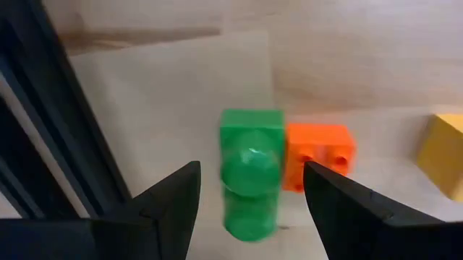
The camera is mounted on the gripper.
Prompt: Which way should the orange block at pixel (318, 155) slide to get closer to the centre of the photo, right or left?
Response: Left

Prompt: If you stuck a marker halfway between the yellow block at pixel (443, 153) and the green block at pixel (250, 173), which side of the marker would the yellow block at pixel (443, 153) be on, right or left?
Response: Right

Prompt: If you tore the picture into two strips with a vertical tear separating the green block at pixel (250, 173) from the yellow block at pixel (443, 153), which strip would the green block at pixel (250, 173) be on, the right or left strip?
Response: Left

